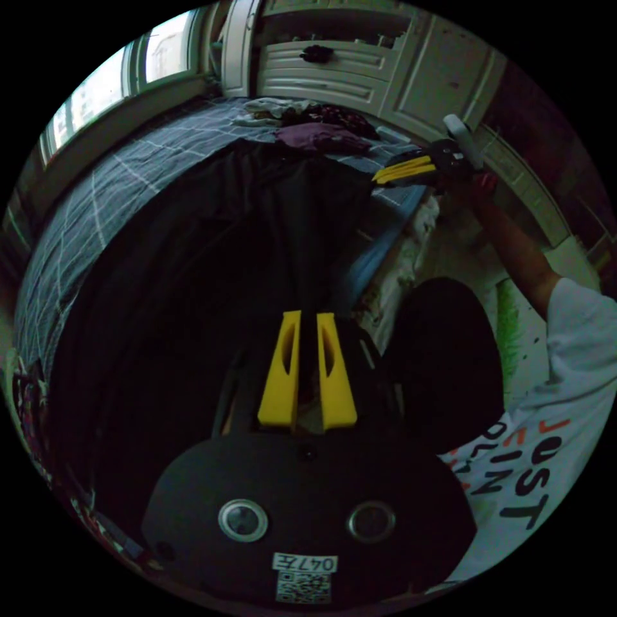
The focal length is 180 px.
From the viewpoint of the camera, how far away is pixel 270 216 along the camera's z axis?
0.319m

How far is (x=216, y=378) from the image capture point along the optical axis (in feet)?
0.753

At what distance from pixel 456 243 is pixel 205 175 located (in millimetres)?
1999

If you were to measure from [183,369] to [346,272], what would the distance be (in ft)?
1.033

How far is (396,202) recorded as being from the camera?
43.1 cm

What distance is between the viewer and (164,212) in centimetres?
30.4

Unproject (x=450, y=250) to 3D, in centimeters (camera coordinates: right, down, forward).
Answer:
(126.7, -57.6, 129.3)

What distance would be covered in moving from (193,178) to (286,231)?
1.189 ft

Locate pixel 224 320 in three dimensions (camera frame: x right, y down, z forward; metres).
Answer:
(-0.131, 0.009, 0.258)

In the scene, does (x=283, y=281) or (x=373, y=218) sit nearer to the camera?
(x=283, y=281)

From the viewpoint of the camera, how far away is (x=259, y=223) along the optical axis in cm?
31.1

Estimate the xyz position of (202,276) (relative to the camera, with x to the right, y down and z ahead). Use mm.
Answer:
(-174, -62, 259)

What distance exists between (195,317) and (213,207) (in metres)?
0.250

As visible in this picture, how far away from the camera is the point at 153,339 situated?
21.5 centimetres

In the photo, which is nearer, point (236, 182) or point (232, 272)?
point (232, 272)

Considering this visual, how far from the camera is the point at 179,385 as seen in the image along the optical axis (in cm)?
21.8

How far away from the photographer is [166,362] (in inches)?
8.88

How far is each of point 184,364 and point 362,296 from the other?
314 mm

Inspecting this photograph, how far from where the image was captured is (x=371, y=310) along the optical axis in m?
0.309

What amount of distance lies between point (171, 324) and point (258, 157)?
51.1 cm

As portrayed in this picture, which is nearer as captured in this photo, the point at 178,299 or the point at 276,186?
the point at 178,299
